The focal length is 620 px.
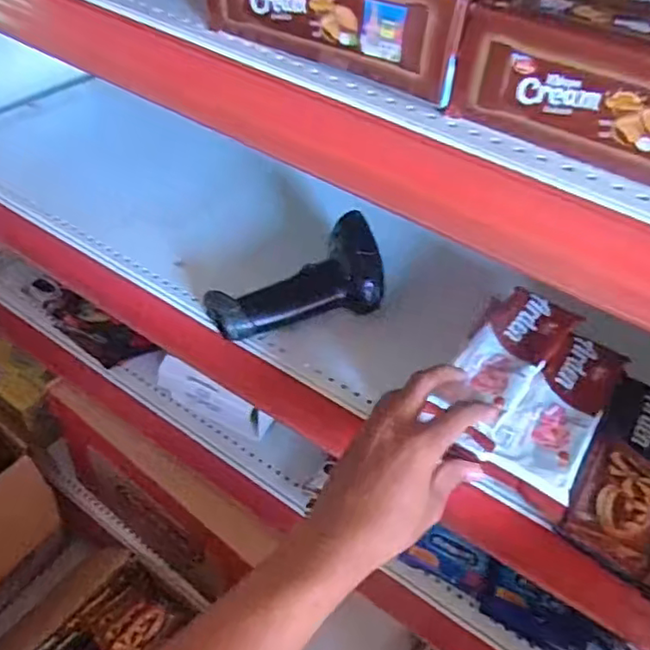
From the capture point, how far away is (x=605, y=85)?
28.5 centimetres

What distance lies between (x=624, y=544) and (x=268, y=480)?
1.262 feet

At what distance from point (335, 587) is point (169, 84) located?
332 millimetres

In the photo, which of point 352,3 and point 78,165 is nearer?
point 352,3

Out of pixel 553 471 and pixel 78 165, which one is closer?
pixel 553 471

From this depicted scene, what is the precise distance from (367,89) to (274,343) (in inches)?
9.68

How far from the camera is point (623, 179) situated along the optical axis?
0.30 meters

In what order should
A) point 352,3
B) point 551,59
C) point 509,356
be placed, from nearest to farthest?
point 551,59, point 352,3, point 509,356

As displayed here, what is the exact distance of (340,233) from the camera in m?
0.57

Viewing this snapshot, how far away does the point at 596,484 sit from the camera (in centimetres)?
44.8

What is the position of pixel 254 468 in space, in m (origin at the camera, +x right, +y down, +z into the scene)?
(-0.079, 0.162, 0.700)

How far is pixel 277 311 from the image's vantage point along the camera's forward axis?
1.752ft

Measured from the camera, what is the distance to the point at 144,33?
0.42 m

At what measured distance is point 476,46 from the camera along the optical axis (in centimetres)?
30.8

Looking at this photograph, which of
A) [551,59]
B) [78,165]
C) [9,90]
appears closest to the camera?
[551,59]

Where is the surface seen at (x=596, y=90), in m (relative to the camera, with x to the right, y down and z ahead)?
(0.124, -0.107, 0.288)

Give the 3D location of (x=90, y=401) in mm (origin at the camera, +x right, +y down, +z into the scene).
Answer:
(-310, 101, 819)

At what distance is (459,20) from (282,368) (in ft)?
1.02

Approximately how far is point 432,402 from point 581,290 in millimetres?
158

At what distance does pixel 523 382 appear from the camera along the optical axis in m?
0.47

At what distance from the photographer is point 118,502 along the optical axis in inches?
35.11

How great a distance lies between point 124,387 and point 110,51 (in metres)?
0.45

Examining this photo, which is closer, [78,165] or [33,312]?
[78,165]
